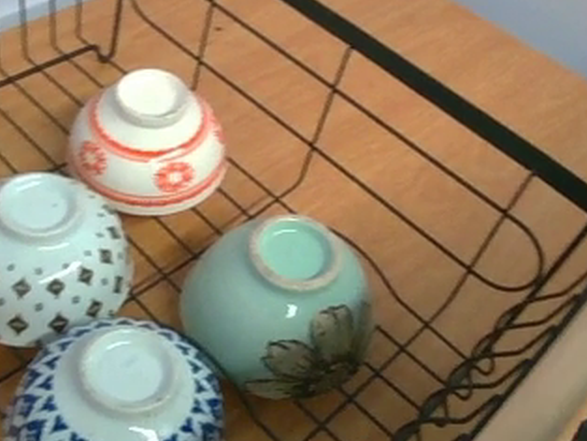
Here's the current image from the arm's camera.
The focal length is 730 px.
Prompt: Measured from the camera, is the spot at pixel 157,199 farther than the spot at pixel 139,430?
(A) Yes
(B) No
Response: A

Prompt: Measured from the camera, is the spot at pixel 314,88 farther than the spot at pixel 559,180?
(A) Yes
(B) No
Response: A

Prompt: Measured from the camera, is the spot at pixel 531,384 farther than the spot at pixel 122,275?
(A) Yes
(B) No
Response: B

Prompt: What distance is there between the spot at pixel 122,275 and the spot at pixel 314,88?
(A) 72.5 centimeters
(B) 46.4 centimeters
(C) 19.1 centimeters
(D) 29.8 centimeters
Response: D

Prompt: So is the spot at pixel 229,142 further from the camera than 30 centimeters, would you say?
(A) Yes
(B) No
Response: A

Prompt: Between the spot at pixel 559,180 and the spot at pixel 229,142, what's the distance?
(A) 26.6 centimeters
(B) 15.3 centimeters
(C) 46.1 centimeters
Response: A

Prompt: How far is the spot at pixel 157,199 away from the spot at pixel 139,430?
(A) 18.4 centimeters
(B) 11.9 centimeters
Response: A

